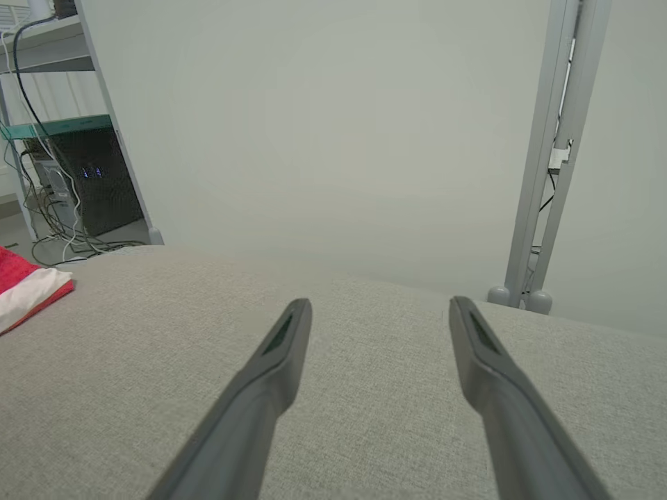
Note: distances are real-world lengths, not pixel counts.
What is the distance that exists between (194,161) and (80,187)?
2.620ft

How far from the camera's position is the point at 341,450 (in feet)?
0.679

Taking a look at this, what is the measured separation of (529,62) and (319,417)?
53.7 centimetres

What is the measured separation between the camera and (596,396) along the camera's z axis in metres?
0.224

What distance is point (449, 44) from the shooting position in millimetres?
507

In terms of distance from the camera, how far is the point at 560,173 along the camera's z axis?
505 mm

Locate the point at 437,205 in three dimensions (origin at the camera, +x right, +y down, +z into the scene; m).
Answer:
(0.191, -0.081, 0.618)

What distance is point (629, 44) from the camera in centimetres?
40.2

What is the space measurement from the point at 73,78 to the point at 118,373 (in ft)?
7.630

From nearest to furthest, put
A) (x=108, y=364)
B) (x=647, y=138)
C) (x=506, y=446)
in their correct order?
(x=506, y=446)
(x=108, y=364)
(x=647, y=138)

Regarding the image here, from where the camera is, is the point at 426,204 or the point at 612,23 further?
the point at 426,204

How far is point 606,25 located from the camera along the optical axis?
1.337 ft

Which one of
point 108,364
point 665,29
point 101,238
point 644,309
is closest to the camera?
point 108,364

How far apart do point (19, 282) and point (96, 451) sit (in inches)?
11.16

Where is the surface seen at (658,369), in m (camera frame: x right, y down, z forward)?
(0.264, 0.099, 0.247)

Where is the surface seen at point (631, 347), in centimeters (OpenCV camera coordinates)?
(26.6, 8.8, 27.5)

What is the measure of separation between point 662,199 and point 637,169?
0.192ft

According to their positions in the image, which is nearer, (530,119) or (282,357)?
(282,357)

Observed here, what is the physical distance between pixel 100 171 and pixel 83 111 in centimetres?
89.9

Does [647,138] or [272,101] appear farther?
[272,101]

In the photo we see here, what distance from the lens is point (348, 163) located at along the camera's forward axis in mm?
674

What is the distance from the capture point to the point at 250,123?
749mm

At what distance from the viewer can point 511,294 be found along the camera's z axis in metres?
0.618
